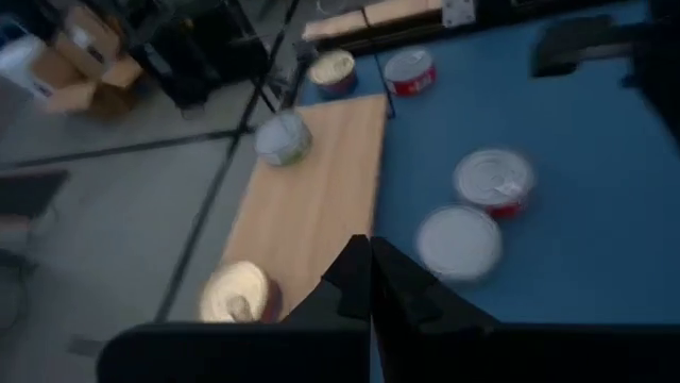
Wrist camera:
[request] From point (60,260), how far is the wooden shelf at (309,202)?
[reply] around 2205 mm
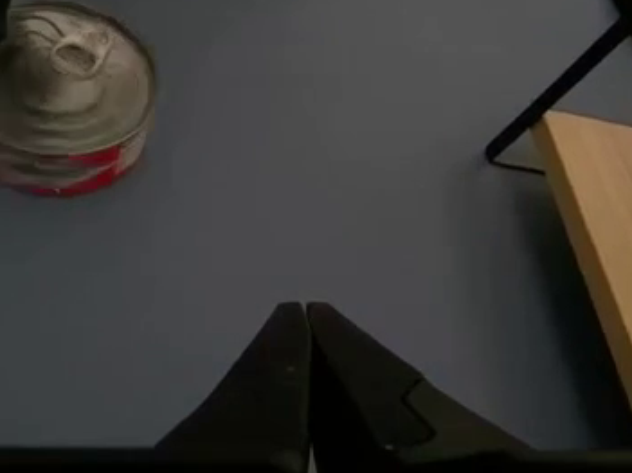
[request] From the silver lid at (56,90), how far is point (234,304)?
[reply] around 114 mm
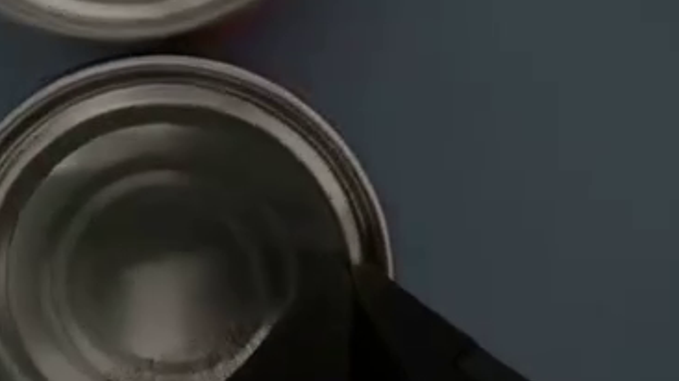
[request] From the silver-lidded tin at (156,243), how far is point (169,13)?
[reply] around 43 mm
